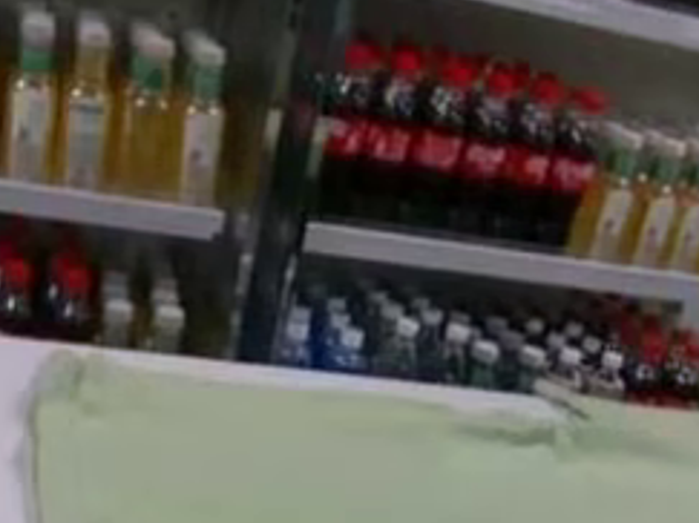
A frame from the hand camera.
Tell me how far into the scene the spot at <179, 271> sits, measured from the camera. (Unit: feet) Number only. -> 4.7
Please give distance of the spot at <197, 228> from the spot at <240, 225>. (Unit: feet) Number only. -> 0.2
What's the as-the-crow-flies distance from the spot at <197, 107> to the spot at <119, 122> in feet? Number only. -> 0.3
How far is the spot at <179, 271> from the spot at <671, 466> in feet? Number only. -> 3.3
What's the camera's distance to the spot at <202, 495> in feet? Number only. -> 1.3
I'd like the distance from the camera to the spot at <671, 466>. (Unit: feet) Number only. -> 1.8
